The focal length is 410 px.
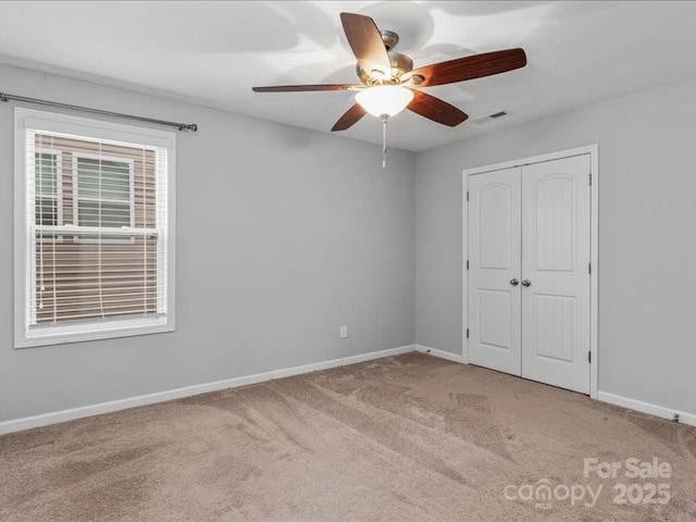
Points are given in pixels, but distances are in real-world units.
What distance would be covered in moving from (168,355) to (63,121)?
1954 mm

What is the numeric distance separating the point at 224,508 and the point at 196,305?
1.92 m

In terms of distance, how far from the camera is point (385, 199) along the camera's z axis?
4.97 m

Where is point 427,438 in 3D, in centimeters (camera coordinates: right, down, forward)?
(54, 120, 281)

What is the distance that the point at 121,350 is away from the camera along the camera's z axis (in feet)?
10.8

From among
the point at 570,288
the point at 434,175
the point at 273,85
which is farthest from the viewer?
the point at 434,175

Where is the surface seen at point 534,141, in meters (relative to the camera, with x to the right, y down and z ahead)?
(1.80, -1.15, 4.00)

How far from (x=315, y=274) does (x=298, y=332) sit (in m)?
0.62

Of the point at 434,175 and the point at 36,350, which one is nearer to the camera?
the point at 36,350

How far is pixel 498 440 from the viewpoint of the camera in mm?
2766

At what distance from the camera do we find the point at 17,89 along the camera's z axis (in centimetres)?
288

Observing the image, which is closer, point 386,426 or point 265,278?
point 386,426

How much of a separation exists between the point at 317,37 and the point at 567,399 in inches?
134

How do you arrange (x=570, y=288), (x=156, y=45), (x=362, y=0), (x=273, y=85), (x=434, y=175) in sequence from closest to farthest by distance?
(x=362, y=0) < (x=156, y=45) < (x=273, y=85) < (x=570, y=288) < (x=434, y=175)

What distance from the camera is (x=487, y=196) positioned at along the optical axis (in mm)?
4441

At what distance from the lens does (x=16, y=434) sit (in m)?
2.83

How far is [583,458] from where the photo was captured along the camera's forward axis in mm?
2537

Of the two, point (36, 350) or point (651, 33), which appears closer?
point (651, 33)

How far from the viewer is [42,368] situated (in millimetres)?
2969

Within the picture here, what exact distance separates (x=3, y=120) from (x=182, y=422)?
2.44 metres

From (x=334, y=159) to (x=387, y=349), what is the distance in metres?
2.32

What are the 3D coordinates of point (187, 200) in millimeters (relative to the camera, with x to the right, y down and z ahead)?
(-1381, -520, 3568)

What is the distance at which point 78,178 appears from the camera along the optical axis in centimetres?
312
